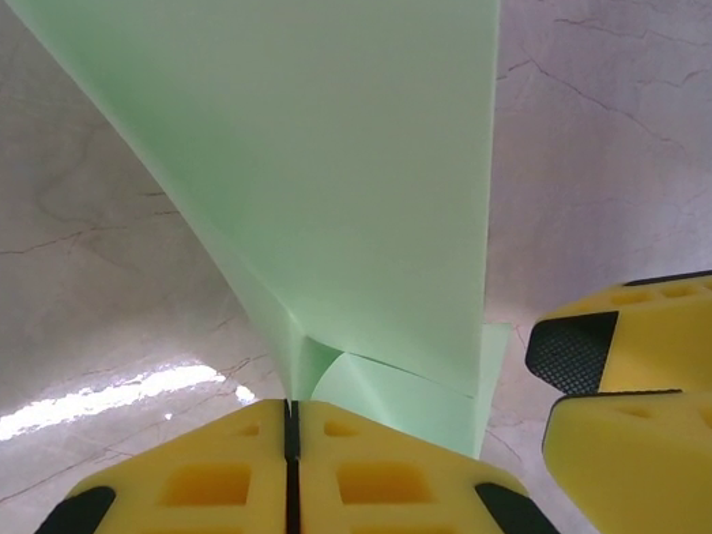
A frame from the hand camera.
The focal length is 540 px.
For the fingers to point straight at the paper @ (293, 68), how much horizontal and vertical travel is needed? (in inches) Right 0.0 inches and up 2.0 inches.
